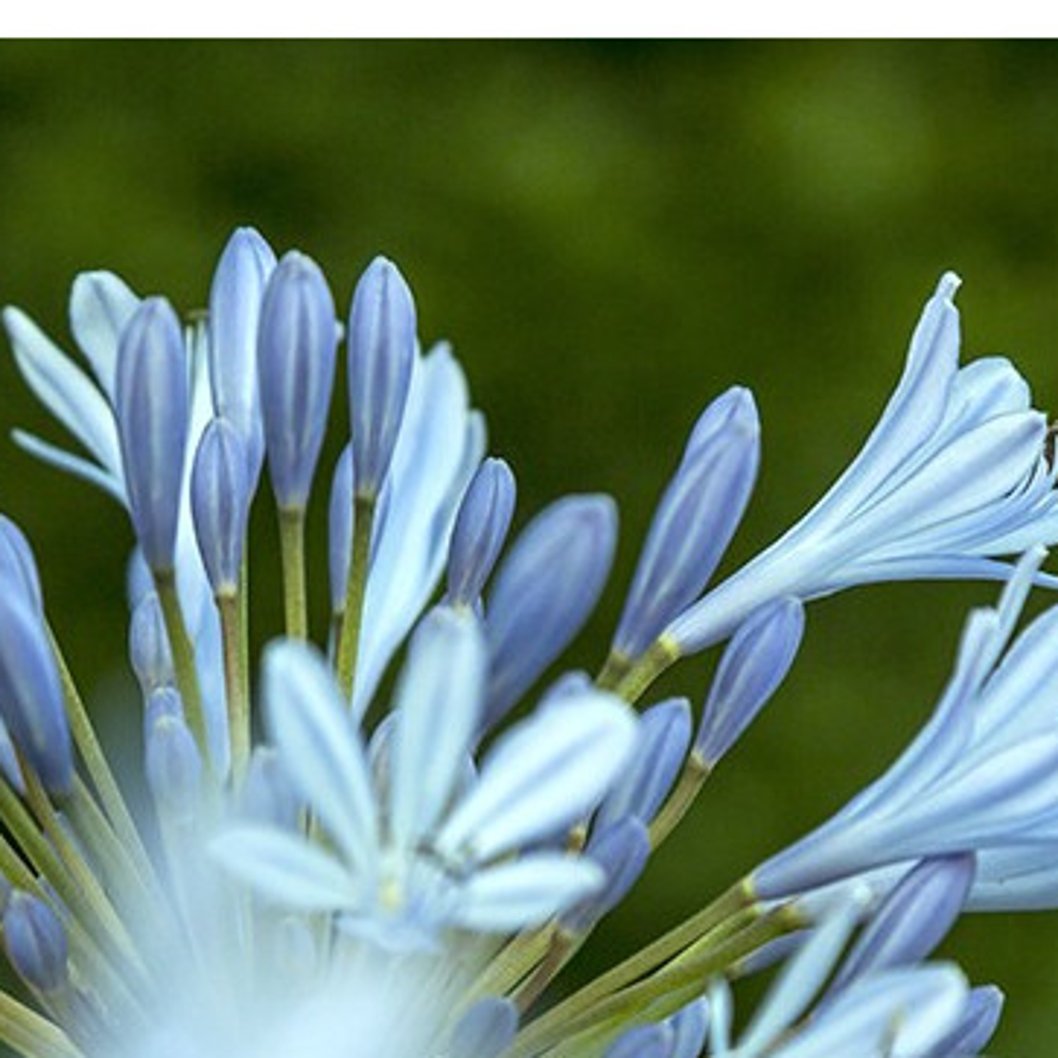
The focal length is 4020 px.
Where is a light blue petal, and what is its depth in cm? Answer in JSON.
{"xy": [418, 511], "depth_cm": 45.4}
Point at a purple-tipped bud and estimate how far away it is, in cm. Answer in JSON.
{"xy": [153, 426], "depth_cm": 41.8}
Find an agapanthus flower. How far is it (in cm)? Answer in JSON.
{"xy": [429, 884], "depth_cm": 37.1}
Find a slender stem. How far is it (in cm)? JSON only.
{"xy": [607, 1021], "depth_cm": 41.0}
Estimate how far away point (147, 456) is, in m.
0.419
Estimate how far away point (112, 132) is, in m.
0.669
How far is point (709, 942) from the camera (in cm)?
41.7
